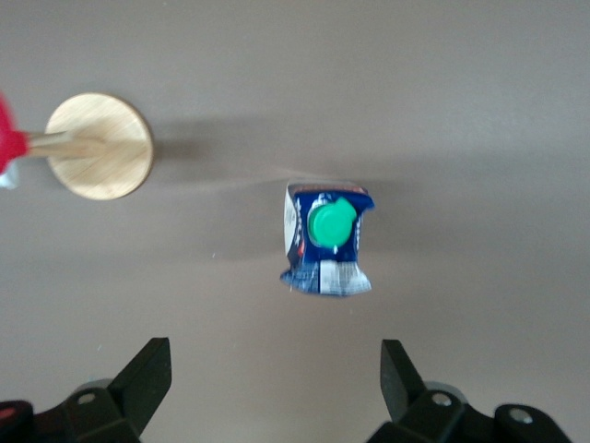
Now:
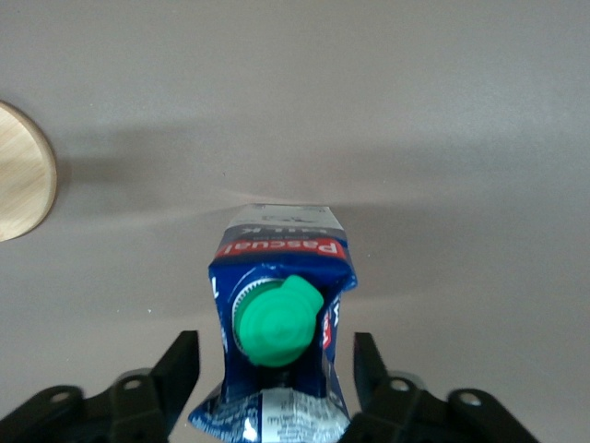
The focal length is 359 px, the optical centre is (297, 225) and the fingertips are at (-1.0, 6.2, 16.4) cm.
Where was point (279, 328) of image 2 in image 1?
[333, 226]
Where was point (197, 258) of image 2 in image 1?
[250, 217]
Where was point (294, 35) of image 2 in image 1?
[330, 57]
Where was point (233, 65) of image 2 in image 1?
[285, 77]
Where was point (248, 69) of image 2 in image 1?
[295, 80]
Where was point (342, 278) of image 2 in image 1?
[366, 204]
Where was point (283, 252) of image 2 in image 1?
[333, 190]
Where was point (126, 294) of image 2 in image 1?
[197, 242]
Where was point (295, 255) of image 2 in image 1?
[340, 191]
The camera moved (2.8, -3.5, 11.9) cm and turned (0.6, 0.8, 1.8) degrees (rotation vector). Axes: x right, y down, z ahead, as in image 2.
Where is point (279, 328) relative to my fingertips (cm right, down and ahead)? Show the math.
Same point in image 1: (333, 226)
Lens distortion: small
Corrected for the turn = (333, 226) rotated by (-0.6, -0.8, -1.8) degrees = (328, 229)
Shift in y = 229 − 328 = -99 px
Pixels from centre = 229 − 225 = 4 px
Depth = (focal length × move down − pixels from centre × move ahead) ÷ shift = (359 × (-3.5) − 4 × 11.9) ÷ (-99) = (-1256.5 − 47.6) ÷ (-99) = -1304.1 ÷ (-99) = 13.2 cm
Right of the camera = (x − centre x) × depth ÷ focal length = (279 − 297) × 13.2 ÷ 359 = -0.7 cm
Down from the camera = (y − centre y) × depth ÷ focal length = (328 − 225) × 13.2 ÷ 359 = 3.8 cm
From the fingertips = (right, down, depth) − fingertips = (-0.7, 3.8, 13.2) − (-1.0, 6.2, 16.4) = (0.3, -2.4, -3.2) cm
Would closing now pinch that exact spot? no
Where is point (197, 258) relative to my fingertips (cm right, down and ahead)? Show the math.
Same point in image 1: (250, 217)
Lens distortion: small
Corrected for the turn = (250, 217) rotated by (-0.6, -0.8, -1.8) degrees = (245, 222)
Shift in x = 245 − 197 = 48 px
Pixels from centre = 245 − 297 = -52 px
Depth = (focal length × move right − pixels from centre × move ahead) ÷ shift = (359 × 2.8 − (-52) × 11.9) ÷ 48 = (1005.2 − (-618.8)) ÷ 48 = 1624 ÷ 48 = 33.8 cm
Right of the camera = (x − centre x) × depth ÷ focal length = (197 − 297) × 33.8 ÷ 359 = -9.4 cm
Down from the camera = (y − centre y) × depth ÷ focal length = (258 − 225) × 33.8 ÷ 359 = 3.1 cm
From the fingertips = (right, down, depth) − fingertips = (-9.4, 3.1, 33.8) − (-1.0, 6.2, 16.4) = (-8.4, -3.1, 17.4) cm
Would closing now pinch that exact spot? no
